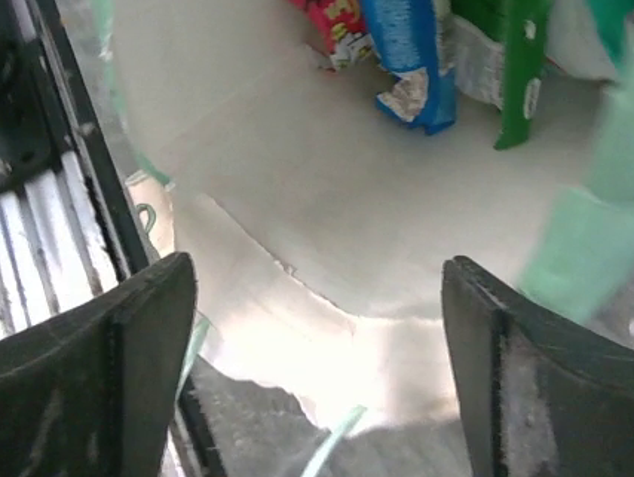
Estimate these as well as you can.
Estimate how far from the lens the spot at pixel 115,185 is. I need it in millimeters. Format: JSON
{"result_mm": 390}
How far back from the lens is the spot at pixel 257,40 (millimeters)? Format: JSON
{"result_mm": 283}
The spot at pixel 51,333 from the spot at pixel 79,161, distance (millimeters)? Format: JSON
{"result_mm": 335}
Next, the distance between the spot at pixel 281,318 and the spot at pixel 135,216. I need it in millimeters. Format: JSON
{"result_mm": 179}
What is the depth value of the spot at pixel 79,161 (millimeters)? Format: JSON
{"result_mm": 401}
